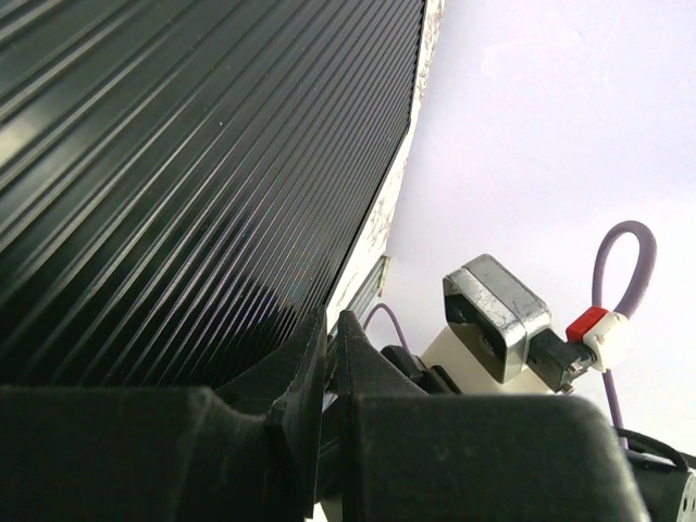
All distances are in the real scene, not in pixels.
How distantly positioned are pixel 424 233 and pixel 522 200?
0.178 meters

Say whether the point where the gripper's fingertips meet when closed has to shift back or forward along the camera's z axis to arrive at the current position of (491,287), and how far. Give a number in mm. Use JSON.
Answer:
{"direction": "forward", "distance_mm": 24}

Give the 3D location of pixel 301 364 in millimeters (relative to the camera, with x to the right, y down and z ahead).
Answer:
(-11, 22, 94)

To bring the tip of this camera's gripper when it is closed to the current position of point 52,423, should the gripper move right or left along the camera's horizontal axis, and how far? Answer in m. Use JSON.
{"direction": "left", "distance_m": 0.017}

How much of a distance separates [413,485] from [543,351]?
0.500 ft

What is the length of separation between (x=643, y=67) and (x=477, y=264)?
24.72 inches

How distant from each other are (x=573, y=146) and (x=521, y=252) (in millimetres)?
194

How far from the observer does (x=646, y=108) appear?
62.1 cm

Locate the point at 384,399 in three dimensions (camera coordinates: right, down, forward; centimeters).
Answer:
(0.3, 1.1, 3.4)

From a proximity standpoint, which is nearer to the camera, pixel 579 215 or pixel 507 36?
pixel 507 36

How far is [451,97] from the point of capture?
68.5cm

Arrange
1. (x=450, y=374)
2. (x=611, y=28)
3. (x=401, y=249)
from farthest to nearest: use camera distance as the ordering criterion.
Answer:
(x=401, y=249) → (x=611, y=28) → (x=450, y=374)

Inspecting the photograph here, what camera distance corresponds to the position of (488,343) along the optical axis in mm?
175

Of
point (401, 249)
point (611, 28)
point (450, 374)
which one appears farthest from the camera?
point (401, 249)

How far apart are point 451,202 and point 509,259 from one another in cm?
14.7

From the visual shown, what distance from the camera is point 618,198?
0.675 metres

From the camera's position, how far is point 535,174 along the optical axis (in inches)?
27.52

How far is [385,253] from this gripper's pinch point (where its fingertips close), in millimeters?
690

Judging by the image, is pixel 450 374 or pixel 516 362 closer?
pixel 516 362

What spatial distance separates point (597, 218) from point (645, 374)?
30.4cm

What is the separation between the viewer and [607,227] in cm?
69.5

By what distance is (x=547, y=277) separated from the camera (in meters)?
0.758

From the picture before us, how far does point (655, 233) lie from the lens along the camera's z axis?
0.676 metres

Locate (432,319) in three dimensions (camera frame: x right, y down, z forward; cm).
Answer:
(16.5, 10.7, 86.3)

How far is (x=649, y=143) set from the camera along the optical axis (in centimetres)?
63.5

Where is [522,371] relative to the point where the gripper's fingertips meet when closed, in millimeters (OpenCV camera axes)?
(79, 26, 31)

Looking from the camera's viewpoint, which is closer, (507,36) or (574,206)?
(507,36)
